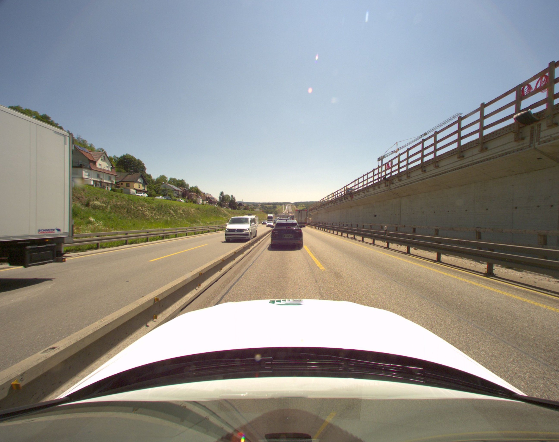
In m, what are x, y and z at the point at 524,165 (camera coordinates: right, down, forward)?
(9.13, -2.04, 7.93)

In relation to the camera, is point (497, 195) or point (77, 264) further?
point (497, 195)

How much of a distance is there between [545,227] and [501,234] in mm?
1612

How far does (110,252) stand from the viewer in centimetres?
1042

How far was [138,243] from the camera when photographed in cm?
1417

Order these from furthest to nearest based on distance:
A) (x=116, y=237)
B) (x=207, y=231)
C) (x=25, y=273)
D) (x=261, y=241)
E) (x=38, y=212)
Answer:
(x=207, y=231)
(x=261, y=241)
(x=116, y=237)
(x=25, y=273)
(x=38, y=212)

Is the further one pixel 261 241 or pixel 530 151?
pixel 261 241

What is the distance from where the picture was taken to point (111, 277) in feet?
18.6

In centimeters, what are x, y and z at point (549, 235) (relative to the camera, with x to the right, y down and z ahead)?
(945, 56, 742)

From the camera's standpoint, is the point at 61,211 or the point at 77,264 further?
the point at 77,264

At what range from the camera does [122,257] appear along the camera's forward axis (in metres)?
8.98

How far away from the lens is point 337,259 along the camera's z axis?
27.1 ft

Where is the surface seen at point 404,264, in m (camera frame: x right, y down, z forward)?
(4.14, 1.51, 7.16)

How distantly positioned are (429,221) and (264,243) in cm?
1106

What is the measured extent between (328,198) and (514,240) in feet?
109

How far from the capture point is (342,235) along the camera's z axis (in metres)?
21.8

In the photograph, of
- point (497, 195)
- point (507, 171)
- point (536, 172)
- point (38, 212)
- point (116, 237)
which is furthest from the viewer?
point (116, 237)

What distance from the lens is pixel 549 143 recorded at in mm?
6697

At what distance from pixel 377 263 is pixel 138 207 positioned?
3535cm

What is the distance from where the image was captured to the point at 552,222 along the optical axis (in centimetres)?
736

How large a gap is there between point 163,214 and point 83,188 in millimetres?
36134

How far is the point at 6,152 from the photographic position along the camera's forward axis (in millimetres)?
4511

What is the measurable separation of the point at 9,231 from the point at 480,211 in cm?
1649
